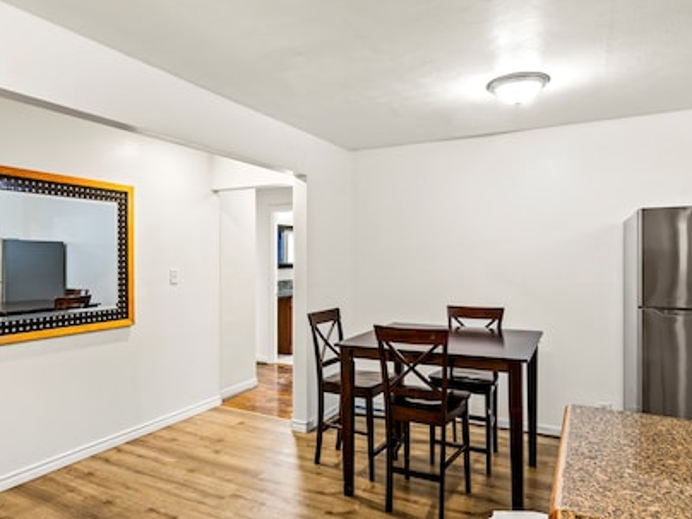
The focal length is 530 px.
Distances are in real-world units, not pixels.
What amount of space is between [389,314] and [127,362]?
87.9 inches

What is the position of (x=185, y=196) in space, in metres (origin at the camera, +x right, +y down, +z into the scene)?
(-1.38, -0.54, 4.42)

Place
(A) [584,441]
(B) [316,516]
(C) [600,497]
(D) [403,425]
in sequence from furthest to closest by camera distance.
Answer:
(D) [403,425] > (B) [316,516] > (A) [584,441] > (C) [600,497]

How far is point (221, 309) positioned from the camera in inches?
197

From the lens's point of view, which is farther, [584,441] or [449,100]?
[449,100]

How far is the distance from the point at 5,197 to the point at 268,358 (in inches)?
167

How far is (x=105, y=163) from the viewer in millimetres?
3699

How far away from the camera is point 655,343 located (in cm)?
318

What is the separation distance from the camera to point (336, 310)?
13.0 ft

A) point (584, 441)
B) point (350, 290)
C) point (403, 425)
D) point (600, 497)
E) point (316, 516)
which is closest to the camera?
point (600, 497)

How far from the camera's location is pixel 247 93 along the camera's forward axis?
10.3 ft

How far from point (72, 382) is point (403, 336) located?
229 cm

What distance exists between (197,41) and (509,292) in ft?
9.86

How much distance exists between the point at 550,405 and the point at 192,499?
8.87ft

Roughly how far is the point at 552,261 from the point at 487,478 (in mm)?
1709

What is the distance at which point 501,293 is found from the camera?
431 cm

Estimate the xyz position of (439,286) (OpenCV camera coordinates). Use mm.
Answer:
(776, 233, 4544)

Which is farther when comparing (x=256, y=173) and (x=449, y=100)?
(x=256, y=173)

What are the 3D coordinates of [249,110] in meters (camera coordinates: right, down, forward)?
(-0.65, -0.99, 3.48)

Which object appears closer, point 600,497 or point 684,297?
point 600,497

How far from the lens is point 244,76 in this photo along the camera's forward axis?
113 inches

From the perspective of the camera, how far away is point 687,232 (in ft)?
10.2

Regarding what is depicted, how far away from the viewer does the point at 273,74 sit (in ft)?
9.35
